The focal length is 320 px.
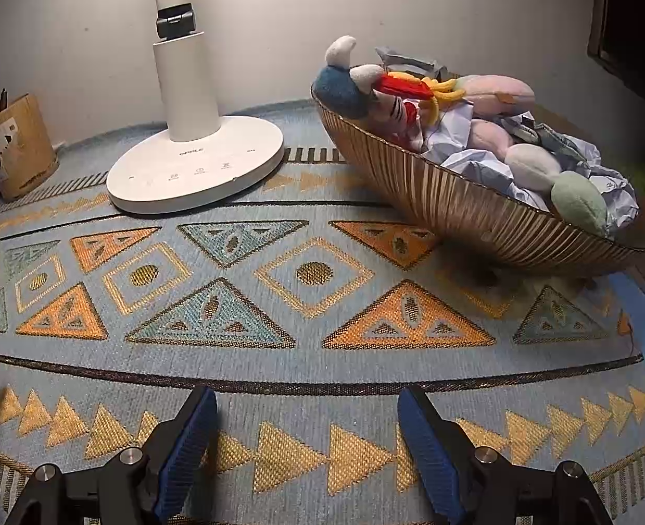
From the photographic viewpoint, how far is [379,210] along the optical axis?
0.212 metres

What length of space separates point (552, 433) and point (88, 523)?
211 millimetres

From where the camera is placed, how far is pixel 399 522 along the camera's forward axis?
0.280ft

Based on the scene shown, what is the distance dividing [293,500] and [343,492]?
0.73 inches

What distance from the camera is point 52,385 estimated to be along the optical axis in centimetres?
11.4

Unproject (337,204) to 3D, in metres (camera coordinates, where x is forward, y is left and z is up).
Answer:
(0.216, -0.010, 0.039)

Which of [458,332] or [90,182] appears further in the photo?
[90,182]

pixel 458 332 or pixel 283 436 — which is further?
pixel 458 332

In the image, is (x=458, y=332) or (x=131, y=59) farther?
(x=131, y=59)

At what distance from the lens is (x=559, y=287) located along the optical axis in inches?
6.74

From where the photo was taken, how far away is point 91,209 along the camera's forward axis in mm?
222

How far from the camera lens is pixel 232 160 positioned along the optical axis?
0.229 meters

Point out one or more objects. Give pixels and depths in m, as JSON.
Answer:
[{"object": "white desk lamp", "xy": [197, 161], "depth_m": 0.231}, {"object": "ribbed golden basket", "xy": [456, 198], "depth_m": 0.117}, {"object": "patterned mat", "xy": [301, 302], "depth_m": 0.157}]

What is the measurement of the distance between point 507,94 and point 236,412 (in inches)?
9.29

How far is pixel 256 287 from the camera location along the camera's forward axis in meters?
0.163

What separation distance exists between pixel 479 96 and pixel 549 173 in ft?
0.217

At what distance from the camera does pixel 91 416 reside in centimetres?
10.6

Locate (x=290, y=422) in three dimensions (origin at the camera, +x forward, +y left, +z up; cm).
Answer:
(11.4, 1.2, -6.2)
